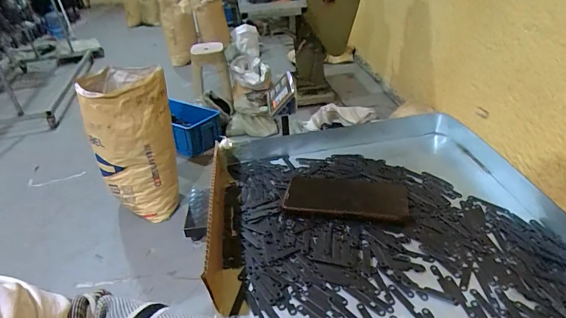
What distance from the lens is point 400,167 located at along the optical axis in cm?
57.8

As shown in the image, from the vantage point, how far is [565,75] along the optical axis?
1.311 metres

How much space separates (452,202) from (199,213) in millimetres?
1377

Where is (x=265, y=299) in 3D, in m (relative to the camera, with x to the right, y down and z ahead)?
(-0.019, 0.150, 0.394)

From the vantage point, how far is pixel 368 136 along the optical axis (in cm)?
62.5

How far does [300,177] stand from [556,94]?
1.260 meters

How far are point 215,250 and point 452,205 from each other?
31.5cm

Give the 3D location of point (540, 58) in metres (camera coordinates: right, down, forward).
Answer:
(1.005, -0.392, 1.444)

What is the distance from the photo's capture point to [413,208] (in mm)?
485

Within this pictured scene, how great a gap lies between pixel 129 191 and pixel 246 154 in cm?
124.9

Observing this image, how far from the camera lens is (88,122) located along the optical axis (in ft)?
5.040

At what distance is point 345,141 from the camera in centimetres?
63.0

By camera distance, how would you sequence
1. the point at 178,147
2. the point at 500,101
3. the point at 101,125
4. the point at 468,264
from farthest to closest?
the point at 178,147
the point at 500,101
the point at 101,125
the point at 468,264

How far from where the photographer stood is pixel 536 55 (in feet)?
4.800

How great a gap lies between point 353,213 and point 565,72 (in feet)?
4.235

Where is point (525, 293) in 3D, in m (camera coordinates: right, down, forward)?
(0.247, 0.137, 0.377)

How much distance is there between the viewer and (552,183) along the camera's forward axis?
52.40 inches

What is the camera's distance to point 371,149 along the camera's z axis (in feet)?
2.055

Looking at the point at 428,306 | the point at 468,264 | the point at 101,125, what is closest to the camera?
the point at 428,306

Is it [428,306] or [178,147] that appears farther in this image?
[178,147]

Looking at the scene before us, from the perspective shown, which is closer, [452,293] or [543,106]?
[452,293]

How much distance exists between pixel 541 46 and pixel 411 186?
1.294 meters

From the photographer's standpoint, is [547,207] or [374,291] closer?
[374,291]
